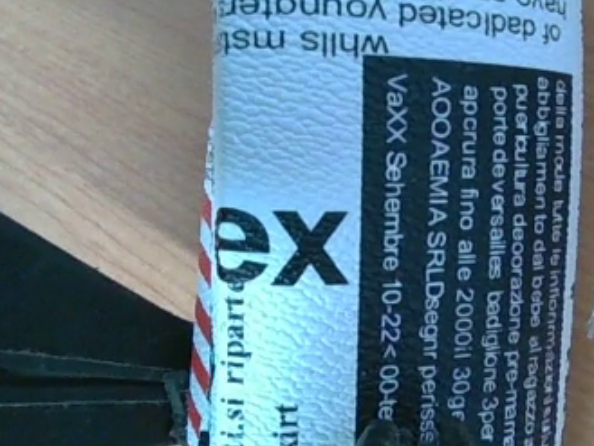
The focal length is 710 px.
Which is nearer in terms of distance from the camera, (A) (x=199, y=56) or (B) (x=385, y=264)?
(B) (x=385, y=264)

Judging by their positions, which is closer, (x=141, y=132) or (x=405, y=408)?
(x=405, y=408)

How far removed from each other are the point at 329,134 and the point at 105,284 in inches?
1.76

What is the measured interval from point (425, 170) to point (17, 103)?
15.4 centimetres

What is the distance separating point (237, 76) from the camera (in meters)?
0.091

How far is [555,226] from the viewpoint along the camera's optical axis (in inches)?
4.06

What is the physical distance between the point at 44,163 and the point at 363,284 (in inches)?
5.50

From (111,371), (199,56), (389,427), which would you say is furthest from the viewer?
(199,56)

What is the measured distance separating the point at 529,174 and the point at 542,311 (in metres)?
0.021

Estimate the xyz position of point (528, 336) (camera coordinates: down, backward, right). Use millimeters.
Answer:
(17, -103, 35)

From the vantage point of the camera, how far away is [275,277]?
0.092 m

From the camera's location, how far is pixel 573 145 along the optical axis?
0.105 m

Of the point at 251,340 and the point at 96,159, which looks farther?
the point at 96,159

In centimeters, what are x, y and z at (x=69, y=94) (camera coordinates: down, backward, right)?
(-3.5, -19.9, -6.0)

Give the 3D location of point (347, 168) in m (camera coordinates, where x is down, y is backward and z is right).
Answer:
(-0.007, -0.090, 0.007)

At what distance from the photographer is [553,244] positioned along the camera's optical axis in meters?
0.103

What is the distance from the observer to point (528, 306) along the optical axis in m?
0.102

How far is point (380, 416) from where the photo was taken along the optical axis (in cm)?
9.5

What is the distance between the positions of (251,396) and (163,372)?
31 mm

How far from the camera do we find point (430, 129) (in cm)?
9.2

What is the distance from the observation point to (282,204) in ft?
0.298

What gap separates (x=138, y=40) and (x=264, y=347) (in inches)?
4.58

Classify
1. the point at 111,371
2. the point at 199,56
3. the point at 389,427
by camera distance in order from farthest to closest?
1. the point at 199,56
2. the point at 111,371
3. the point at 389,427
